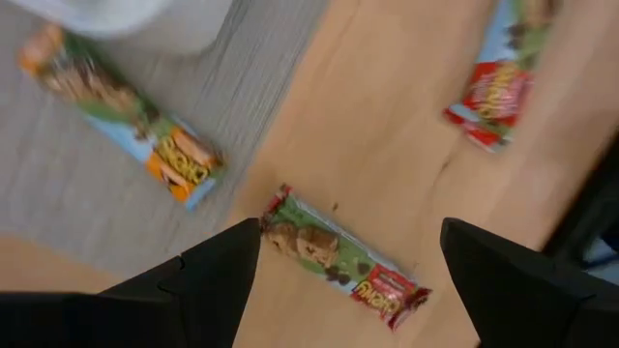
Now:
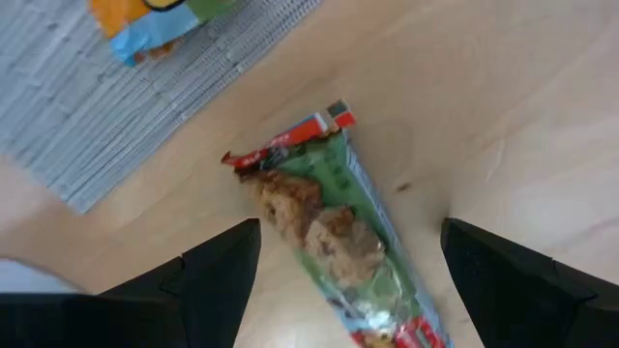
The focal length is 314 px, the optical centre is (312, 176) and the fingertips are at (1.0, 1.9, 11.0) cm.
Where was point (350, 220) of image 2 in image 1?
[312, 231]
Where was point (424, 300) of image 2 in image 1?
[375, 256]
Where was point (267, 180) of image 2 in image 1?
[268, 231]
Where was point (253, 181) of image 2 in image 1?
[263, 234]
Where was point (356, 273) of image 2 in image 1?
[330, 256]
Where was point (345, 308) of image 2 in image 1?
[337, 279]
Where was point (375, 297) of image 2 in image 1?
[346, 264]
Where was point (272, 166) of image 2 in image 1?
[267, 224]
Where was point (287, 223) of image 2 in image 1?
[286, 247]
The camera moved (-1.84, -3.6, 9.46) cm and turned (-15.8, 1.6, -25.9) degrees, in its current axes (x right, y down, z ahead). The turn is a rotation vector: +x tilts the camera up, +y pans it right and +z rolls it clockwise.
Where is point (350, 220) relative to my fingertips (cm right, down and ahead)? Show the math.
Same point in image 1: (312, 231)
Lens distortion: small
Without the rotation = (312, 231) rotated by (15.8, -1.6, 25.9) degrees = (299, 139)
Disparity in y = 139 - 220 = -81 px
Pixels from centre = 139 - 176 = -37 px
Depth = (focal length * move down - pixels from centre * move ahead) / disparity = (314 * (-3.6) - (-37) * 9.46) / (-81) = (-1130.4 - (-350.02)) / (-81) = -780.38 / (-81) = 9.6 cm
Right of the camera = (x - centre x) * depth / focal length = (350 - 312) * 9.6 / 314 = 1.2 cm
Down from the camera = (y - centre y) * depth / focal length = (220 - 176) * 9.6 / 314 = 1.3 cm
From the fingertips = (right, down, depth) - fingertips = (1.2, 1.3, 9.6) - (1.0, 1.9, 11.0) = (0.2, -0.6, -1.4) cm
Between the fingers? yes
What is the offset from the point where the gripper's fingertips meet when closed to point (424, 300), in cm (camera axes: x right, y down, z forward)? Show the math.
Same point in image 1: (375, 256)
Lens distortion: small
Without the rotation = (375, 256) rotated by (15.8, -1.6, 25.9) degrees = (343, 187)
Disparity in y = 187 - 300 = -113 px
Pixels from centre = 187 - 176 = 11 px
Depth = (focal length * move down - pixels from centre * move ahead) / disparity = (314 * (-3.6) - 11 * 9.46) / (-113) = (-1130.4 - 104.06) / (-113) = -1234.46 / (-113) = 10.9 cm
Right of the camera = (x - centre x) * depth / focal length = (424 - 312) * 10.9 / 314 = 3.9 cm
Down from the camera = (y - centre y) * depth / focal length = (300 - 176) * 10.9 / 314 = 4.3 cm
From the fingertips = (right, down, depth) - fingertips = (3.9, 4.3, 10.9) - (1.0, 1.9, 11.0) = (2.9, 2.4, -0.1) cm
Between the fingers? no
